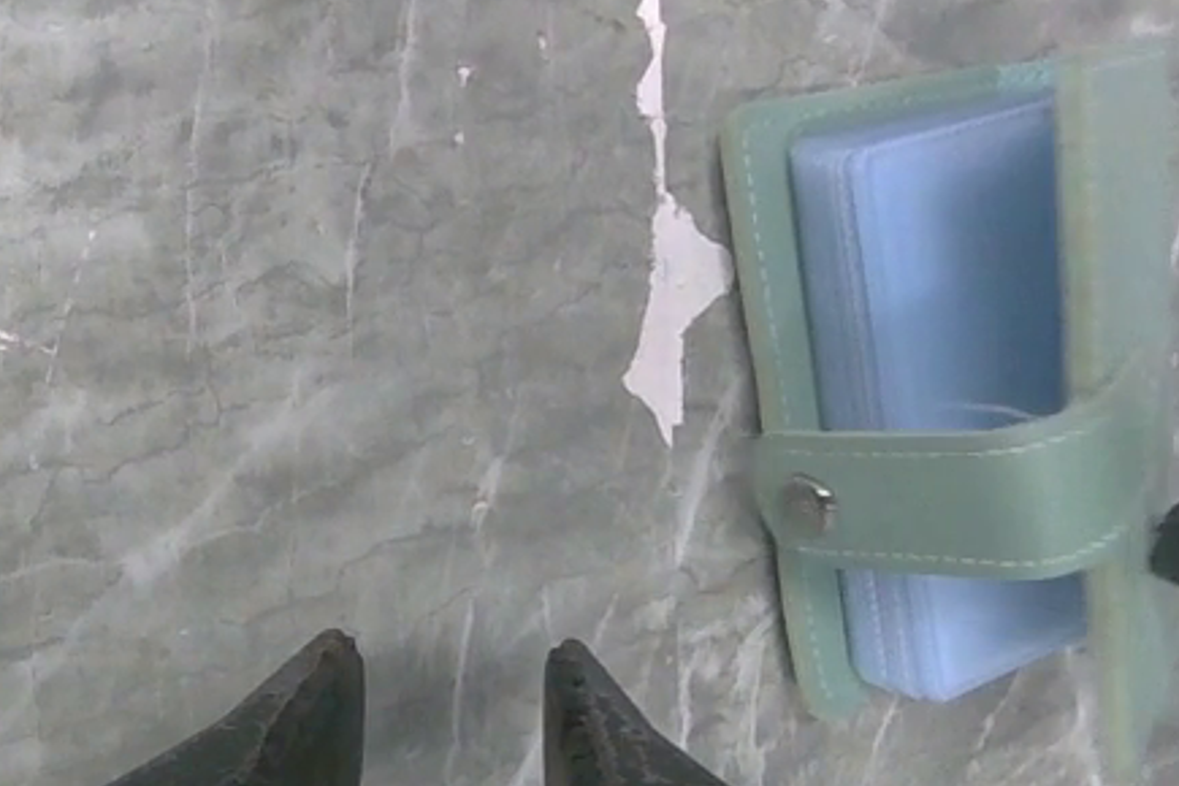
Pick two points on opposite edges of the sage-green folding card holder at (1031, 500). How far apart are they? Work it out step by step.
Actual size ≈ 6.0 cm
Opposite edges: (760, 411), (1166, 411)
Apparent size = 1166 − 760 = 406 px
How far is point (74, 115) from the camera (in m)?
0.158
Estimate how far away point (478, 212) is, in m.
0.178
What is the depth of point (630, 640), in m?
0.200
